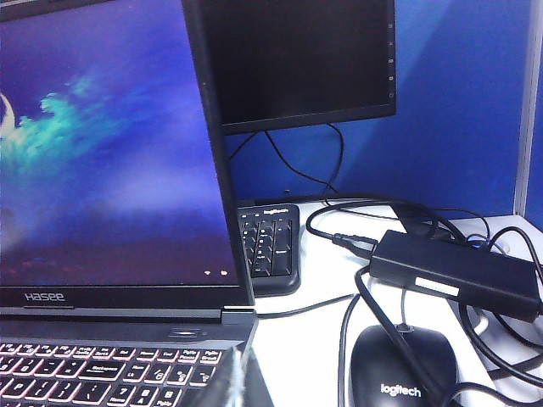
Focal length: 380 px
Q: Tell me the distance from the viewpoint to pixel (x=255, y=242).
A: 40.9cm.
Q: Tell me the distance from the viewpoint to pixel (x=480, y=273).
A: 32.1cm.
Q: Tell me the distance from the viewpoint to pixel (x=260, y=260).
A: 38.0cm.
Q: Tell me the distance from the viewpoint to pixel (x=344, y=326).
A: 29.2cm.
